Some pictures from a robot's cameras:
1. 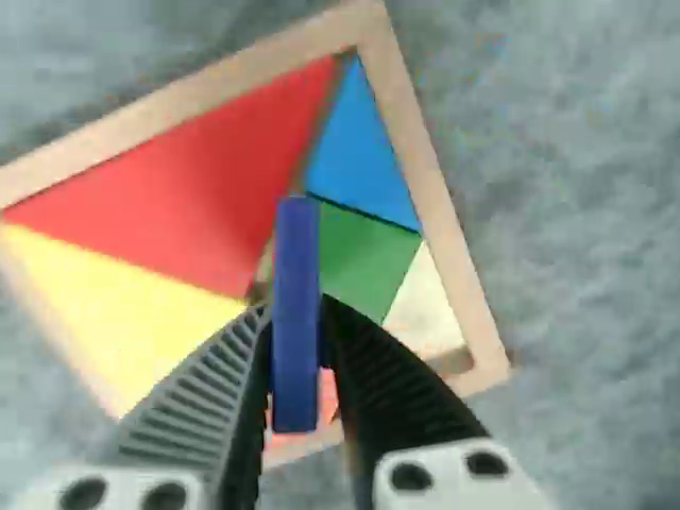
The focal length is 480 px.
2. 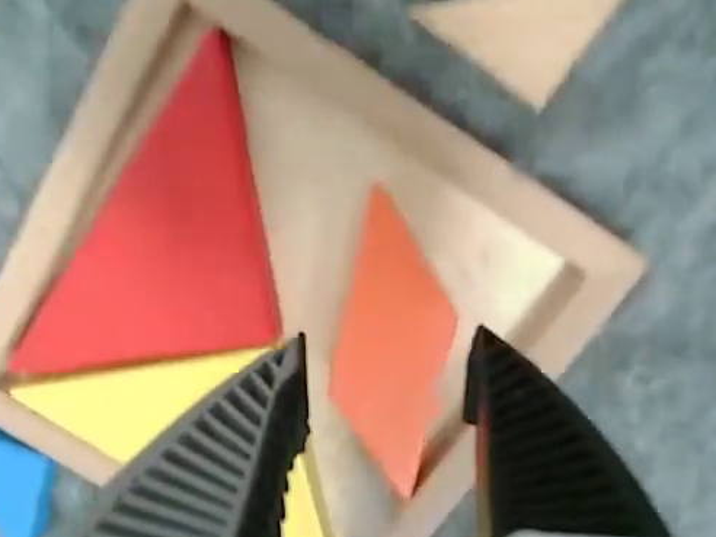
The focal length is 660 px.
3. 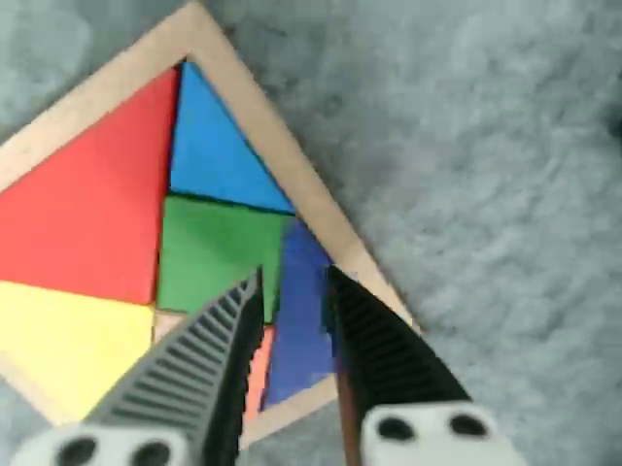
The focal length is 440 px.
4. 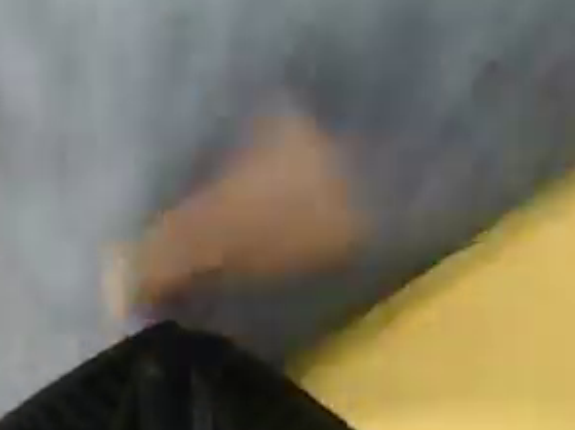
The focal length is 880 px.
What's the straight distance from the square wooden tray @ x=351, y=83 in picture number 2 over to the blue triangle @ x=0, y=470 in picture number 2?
around 12.8 cm
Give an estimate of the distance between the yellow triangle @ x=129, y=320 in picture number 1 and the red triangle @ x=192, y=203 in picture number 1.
around 4.6 cm
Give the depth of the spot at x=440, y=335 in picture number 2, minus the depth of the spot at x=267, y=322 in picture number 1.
3.4 cm
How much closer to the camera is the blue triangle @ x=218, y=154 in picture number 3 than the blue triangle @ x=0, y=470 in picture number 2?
4.3 cm
